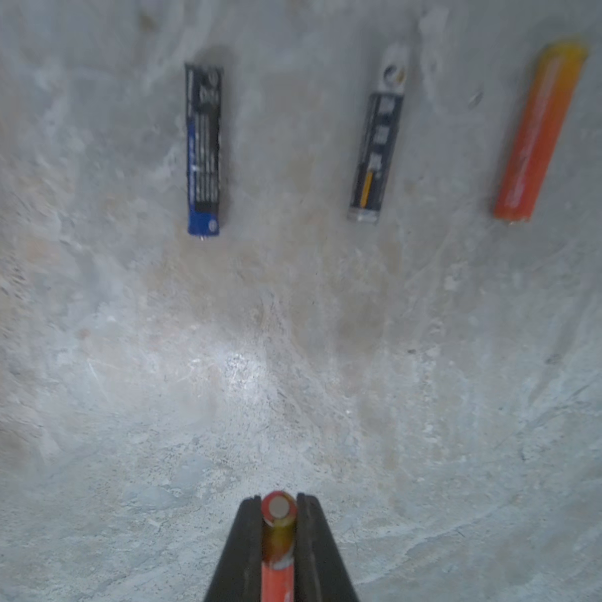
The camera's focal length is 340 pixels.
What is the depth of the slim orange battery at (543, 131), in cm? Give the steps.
True span ≈ 1.1 cm
Endpoints: (521, 124), (558, 137)
Span in the image = √((558 − 521)² + (137 − 124)²) = 39 px
Distance from the camera = focal length × true span / span in the image = 340 × 1.1 / 39 = 9.6 cm
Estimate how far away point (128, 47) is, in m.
0.097
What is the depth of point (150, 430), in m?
0.145
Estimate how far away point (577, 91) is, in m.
0.102
